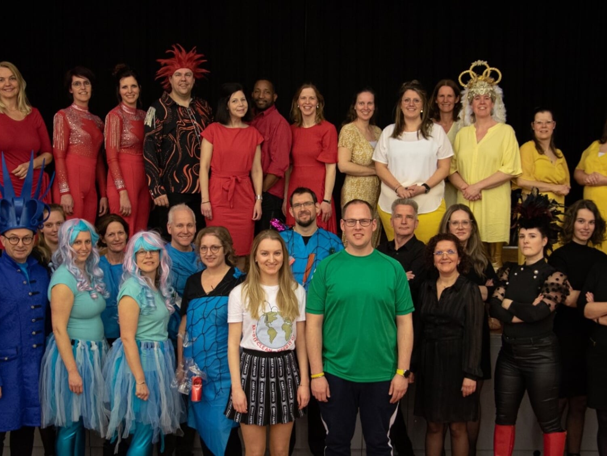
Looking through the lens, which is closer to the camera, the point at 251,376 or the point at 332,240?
the point at 251,376

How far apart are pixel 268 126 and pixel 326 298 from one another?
1.90m

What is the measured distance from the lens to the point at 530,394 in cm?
365

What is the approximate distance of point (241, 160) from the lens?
4795mm

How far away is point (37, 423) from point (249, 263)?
1.31 metres

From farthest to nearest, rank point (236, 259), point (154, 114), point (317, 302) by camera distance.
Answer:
point (154, 114)
point (236, 259)
point (317, 302)

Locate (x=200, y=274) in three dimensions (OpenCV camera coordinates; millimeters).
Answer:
(-520, 234, 3798)

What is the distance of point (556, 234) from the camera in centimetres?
390

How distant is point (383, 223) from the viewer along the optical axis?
4834 millimetres

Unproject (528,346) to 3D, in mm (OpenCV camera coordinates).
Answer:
(1101, 580, 3624)

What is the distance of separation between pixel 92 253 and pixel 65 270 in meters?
0.17

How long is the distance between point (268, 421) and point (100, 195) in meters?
3.00

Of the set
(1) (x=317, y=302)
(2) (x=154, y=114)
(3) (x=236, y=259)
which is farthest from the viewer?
(2) (x=154, y=114)

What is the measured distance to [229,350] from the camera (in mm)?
3463

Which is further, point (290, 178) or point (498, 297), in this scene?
point (290, 178)

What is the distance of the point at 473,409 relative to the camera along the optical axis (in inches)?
144

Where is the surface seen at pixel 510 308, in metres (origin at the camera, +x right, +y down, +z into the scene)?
(1.02, 0.40, 3.64)

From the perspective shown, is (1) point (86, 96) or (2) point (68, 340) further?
(1) point (86, 96)

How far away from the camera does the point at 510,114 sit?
22.9 feet

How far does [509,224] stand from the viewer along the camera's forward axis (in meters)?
4.83

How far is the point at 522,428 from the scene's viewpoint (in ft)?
14.4

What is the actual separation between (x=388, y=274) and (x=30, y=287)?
1754 mm

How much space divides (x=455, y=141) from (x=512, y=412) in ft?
6.21
